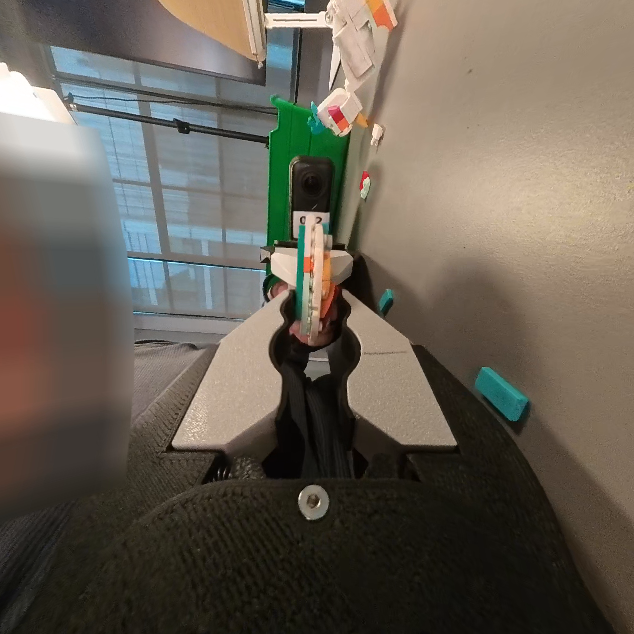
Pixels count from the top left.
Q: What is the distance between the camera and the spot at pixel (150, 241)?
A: Estimated at 297.5cm.
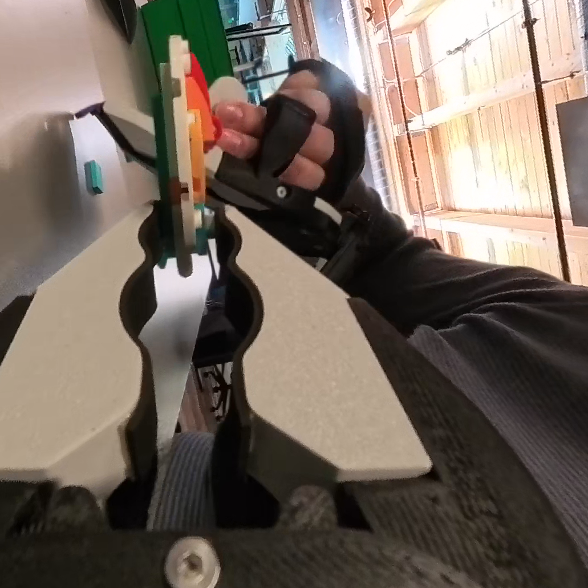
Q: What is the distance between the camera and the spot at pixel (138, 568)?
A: Estimated at 5.0cm.
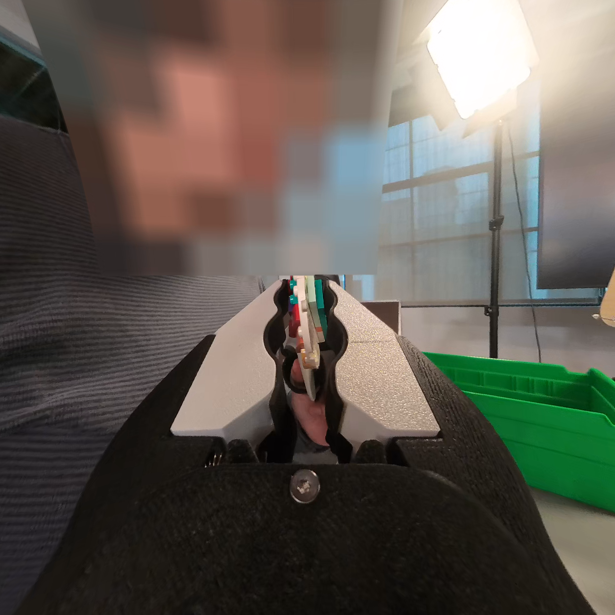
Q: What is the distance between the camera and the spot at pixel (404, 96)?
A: Estimated at 256.1cm.
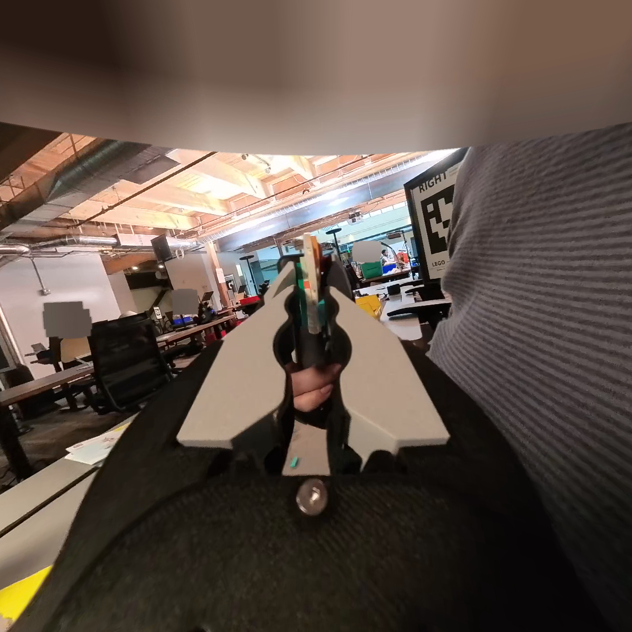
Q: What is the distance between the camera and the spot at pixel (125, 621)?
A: Estimated at 3.7cm.
